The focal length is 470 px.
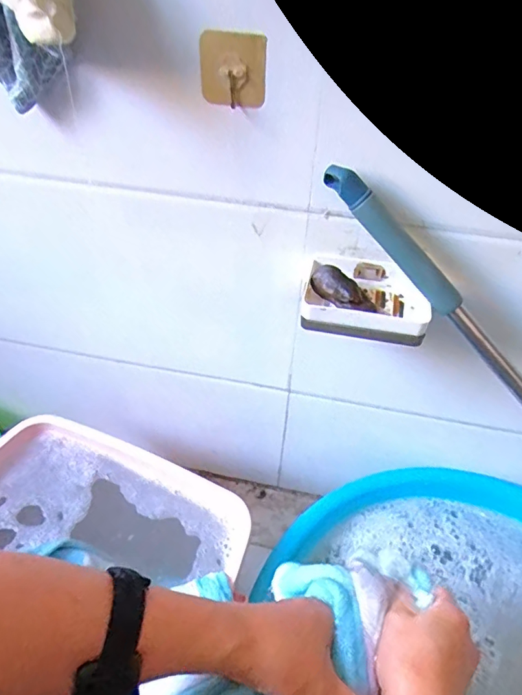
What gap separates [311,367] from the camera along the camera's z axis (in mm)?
671

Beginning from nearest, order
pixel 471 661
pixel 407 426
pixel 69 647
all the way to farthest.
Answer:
pixel 69 647, pixel 471 661, pixel 407 426

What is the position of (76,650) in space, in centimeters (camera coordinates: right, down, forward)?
(-10.1, 16.6, 25.5)

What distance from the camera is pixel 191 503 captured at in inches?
27.05

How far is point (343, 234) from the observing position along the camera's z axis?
1.698 feet

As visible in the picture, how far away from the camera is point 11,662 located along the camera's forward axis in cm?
23.7

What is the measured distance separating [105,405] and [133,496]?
0.764 feet

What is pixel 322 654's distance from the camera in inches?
13.09

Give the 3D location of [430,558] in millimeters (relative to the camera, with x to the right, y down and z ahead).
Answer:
(252, 313, 691)

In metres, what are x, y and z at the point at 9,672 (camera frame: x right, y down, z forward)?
(-0.128, 0.166, 0.237)

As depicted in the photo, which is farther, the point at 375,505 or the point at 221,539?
the point at 375,505

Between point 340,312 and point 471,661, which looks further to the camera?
point 340,312

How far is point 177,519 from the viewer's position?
0.665m

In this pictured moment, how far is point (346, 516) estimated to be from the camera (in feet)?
2.358

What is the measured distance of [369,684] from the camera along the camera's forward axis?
33.1cm

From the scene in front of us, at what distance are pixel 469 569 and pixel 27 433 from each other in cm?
70.0

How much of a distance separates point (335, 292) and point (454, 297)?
0.120 metres

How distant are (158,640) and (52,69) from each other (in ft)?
1.671

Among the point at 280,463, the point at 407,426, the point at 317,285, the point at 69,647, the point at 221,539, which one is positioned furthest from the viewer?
the point at 280,463

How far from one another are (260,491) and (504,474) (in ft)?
1.406

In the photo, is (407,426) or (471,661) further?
(407,426)

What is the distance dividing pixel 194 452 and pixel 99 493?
0.242 m

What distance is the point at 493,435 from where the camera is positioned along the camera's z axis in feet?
2.363
